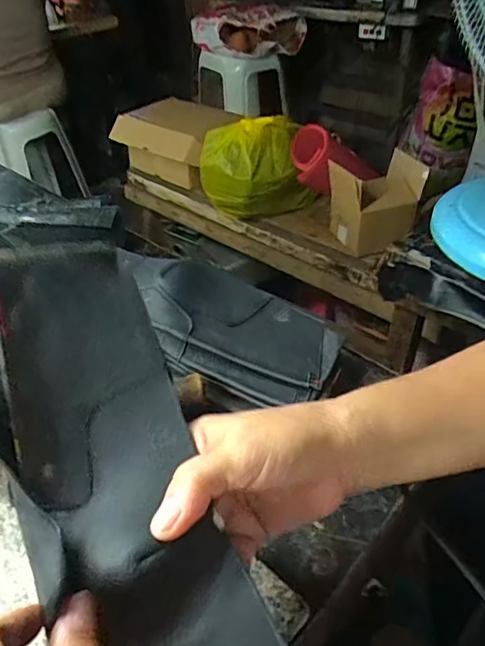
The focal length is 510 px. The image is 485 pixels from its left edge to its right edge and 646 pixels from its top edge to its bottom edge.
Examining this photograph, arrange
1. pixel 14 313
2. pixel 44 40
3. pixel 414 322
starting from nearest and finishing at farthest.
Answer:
pixel 14 313
pixel 414 322
pixel 44 40

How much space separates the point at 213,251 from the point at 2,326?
1.139 meters

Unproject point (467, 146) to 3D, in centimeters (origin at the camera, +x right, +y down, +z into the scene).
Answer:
(80.3, -63.1, 182.2)

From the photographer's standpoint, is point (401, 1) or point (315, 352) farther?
point (401, 1)

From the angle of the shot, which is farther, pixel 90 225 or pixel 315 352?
pixel 90 225

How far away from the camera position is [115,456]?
261mm

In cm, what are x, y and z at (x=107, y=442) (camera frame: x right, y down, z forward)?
(-7.0, 6.2, 26.4)

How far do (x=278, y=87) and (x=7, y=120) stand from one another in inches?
44.57

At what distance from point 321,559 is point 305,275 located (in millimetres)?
860

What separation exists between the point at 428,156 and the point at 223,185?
3.828 ft

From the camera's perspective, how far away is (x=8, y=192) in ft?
2.721

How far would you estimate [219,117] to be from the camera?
135.5cm

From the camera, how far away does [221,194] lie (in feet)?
3.818

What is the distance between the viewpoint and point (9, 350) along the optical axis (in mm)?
260

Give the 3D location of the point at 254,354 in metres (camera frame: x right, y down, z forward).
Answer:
(0.010, 0.027, 0.427)

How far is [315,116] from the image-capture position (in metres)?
2.600

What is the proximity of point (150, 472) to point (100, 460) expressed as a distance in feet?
0.088

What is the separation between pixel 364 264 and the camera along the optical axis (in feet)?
3.440

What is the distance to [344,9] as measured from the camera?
6.436ft

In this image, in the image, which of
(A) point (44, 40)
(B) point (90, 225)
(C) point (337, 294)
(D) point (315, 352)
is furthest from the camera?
(A) point (44, 40)

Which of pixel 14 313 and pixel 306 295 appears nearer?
pixel 14 313

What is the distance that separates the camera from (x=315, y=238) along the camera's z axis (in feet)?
3.726

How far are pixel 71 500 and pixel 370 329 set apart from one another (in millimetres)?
1027
